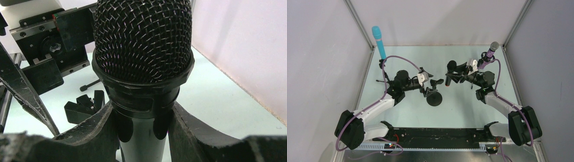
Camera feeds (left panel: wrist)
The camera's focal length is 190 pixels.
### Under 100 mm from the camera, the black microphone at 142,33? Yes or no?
yes

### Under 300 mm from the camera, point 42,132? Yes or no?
no

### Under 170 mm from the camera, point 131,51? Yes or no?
yes

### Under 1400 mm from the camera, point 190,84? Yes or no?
yes

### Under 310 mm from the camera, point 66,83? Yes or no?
no

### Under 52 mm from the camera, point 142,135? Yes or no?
no

